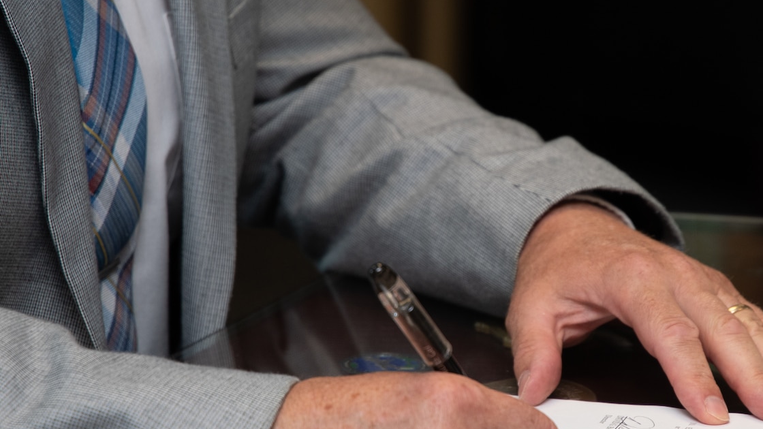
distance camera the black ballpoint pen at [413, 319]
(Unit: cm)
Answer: About 77.9cm.
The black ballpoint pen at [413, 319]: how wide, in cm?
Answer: 1.4cm, roughly.
